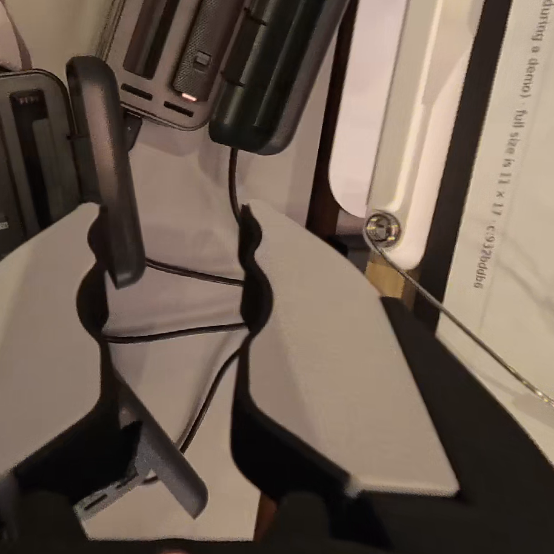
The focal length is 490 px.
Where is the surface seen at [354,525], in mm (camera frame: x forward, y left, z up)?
(70, -9, -32)

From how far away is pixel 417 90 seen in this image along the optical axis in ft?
0.505

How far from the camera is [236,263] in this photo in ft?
0.893

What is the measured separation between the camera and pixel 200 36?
6.75 inches

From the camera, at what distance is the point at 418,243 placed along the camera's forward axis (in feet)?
0.575

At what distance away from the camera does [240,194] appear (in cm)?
25.9

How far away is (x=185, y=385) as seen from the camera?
28.5 cm

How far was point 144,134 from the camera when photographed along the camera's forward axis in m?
0.225

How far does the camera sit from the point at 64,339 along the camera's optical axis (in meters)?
0.079

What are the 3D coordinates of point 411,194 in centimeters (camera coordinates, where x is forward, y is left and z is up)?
(16.4, -3.9, 2.7)

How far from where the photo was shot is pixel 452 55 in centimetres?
15.6

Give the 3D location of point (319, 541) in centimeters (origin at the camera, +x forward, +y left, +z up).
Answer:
(5.9, -0.4, -2.9)
